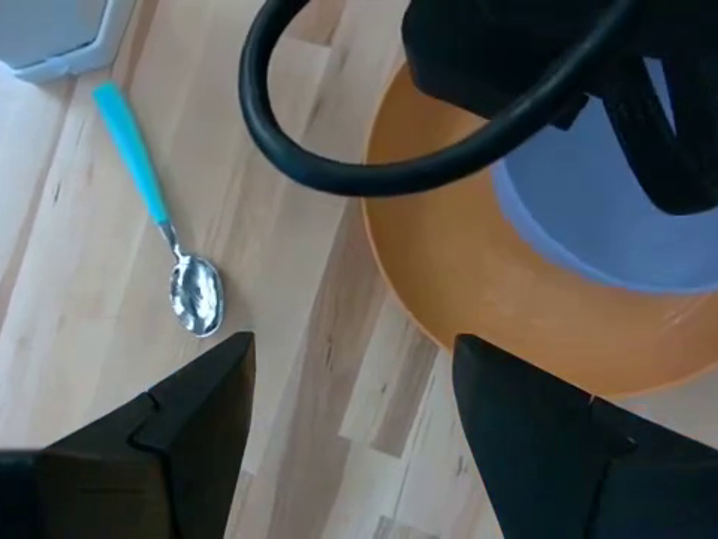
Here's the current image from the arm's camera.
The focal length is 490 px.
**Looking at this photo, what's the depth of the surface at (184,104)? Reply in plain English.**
The estimated depth of the surface at (184,104) from the camera is 33.8 cm.

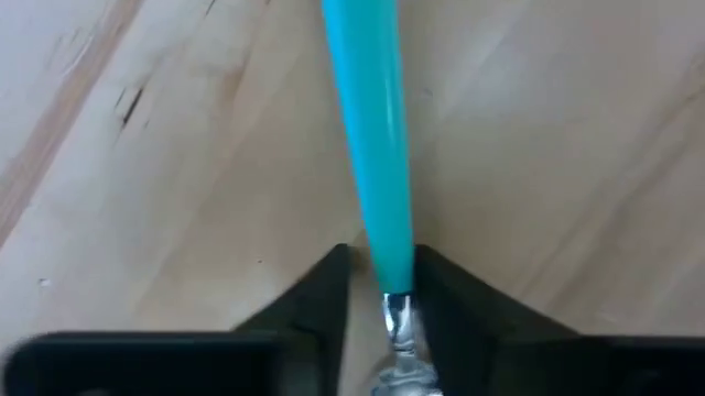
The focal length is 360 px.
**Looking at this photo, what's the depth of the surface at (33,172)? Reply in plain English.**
The estimated depth of the surface at (33,172) from the camera is 9.5 cm.

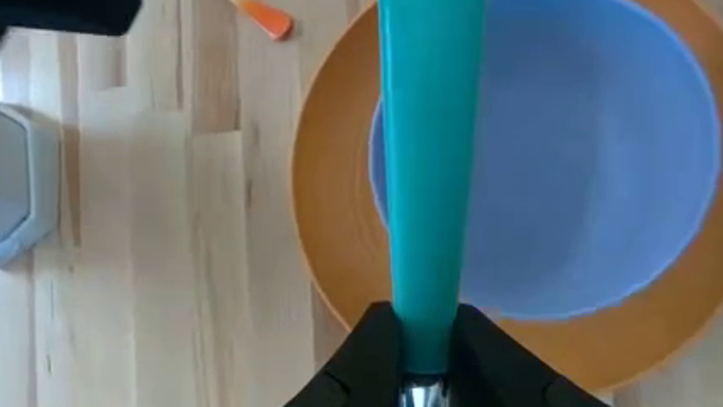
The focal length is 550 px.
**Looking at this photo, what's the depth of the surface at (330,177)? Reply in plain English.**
The estimated depth of the surface at (330,177) from the camera is 33.4 cm.

